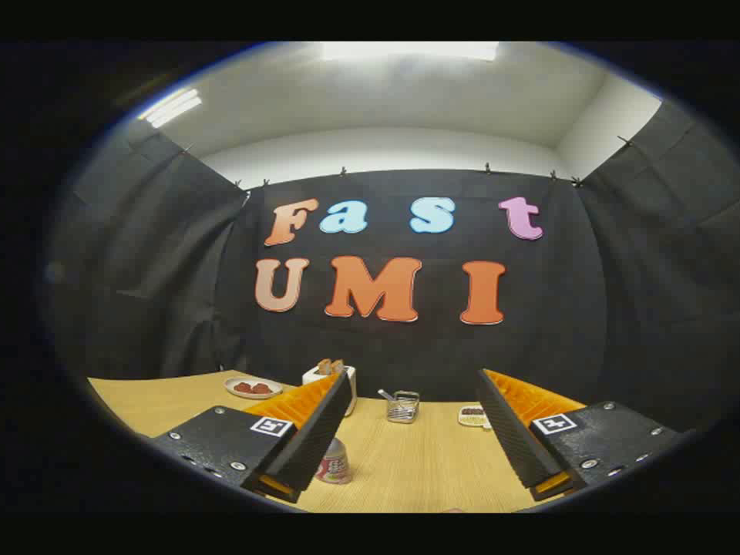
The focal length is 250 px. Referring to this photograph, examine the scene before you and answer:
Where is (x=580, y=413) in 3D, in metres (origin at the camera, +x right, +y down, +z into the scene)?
(0.073, 0.057, 0.053)

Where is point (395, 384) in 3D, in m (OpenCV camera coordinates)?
(0.076, 0.423, 0.800)

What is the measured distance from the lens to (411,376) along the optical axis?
795 millimetres

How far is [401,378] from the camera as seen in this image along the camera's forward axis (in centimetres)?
80.0

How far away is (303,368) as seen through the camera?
89.7cm

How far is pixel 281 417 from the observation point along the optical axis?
85 millimetres

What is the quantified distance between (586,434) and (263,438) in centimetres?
10.6

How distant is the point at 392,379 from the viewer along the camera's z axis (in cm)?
80.6

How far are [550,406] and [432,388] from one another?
801 millimetres

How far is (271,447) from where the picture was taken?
0.185ft

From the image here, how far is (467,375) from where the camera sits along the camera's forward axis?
2.465 feet

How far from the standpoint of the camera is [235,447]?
2.06 inches

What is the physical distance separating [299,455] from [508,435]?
8.0 cm

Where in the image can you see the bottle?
[334,462]

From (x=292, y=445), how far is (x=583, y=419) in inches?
4.01
